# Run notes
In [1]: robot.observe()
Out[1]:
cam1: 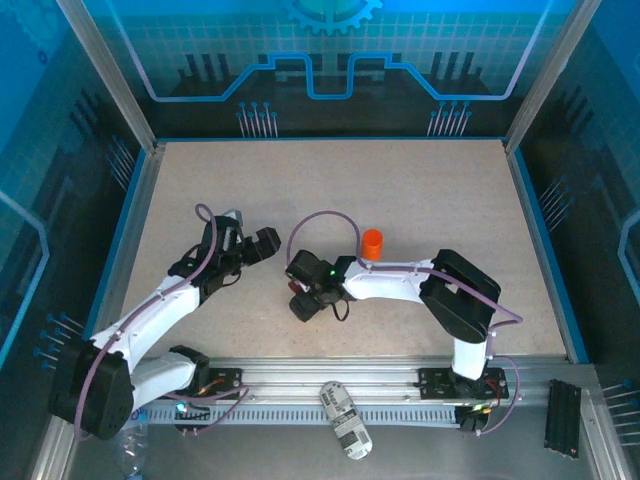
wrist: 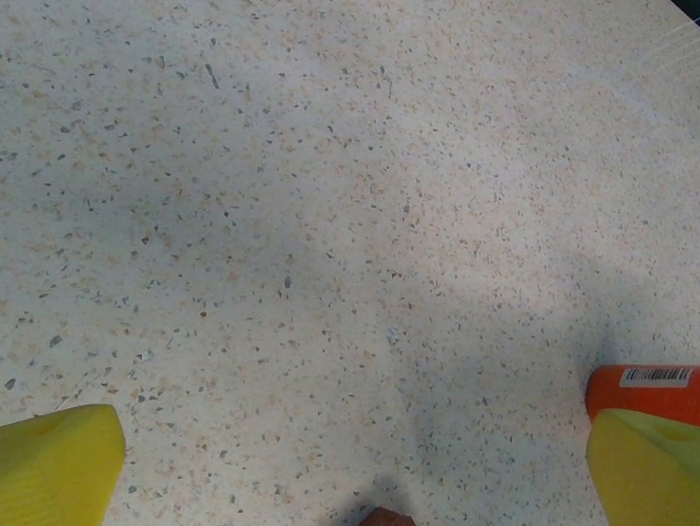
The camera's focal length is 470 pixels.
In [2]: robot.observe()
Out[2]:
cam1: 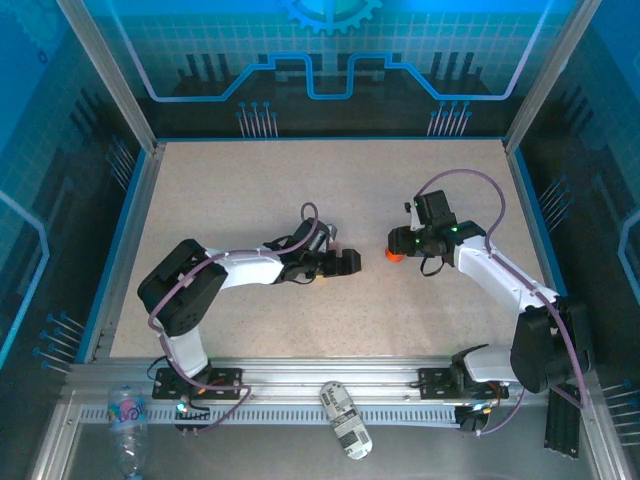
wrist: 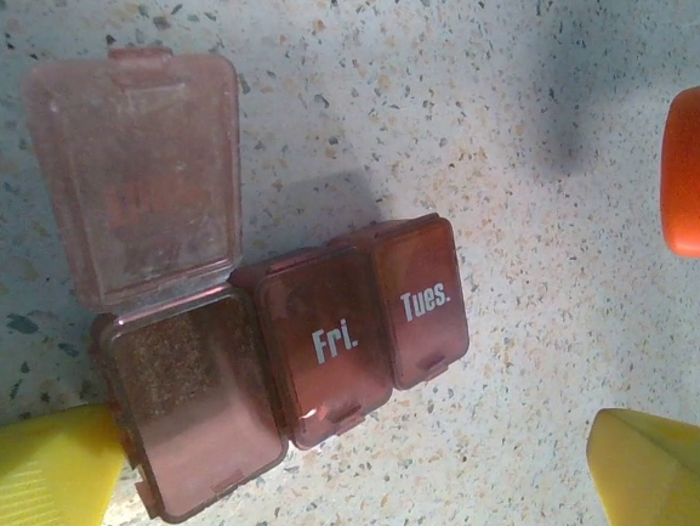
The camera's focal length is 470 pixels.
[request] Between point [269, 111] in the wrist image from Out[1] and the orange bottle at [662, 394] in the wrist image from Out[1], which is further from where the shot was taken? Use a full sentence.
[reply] From the camera's viewpoint, the farther of the orange bottle at [662, 394] in the wrist image from Out[1] and point [269, 111] in the wrist image from Out[1] is the orange bottle at [662, 394] in the wrist image from Out[1].
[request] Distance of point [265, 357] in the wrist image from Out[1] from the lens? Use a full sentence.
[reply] From the lens, point [265, 357] in the wrist image from Out[1] is about 0.209 m away.
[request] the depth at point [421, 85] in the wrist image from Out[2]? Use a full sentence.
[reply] In camera coordinates, point [421, 85] in the wrist image from Out[2] has a depth of 0.144 m.
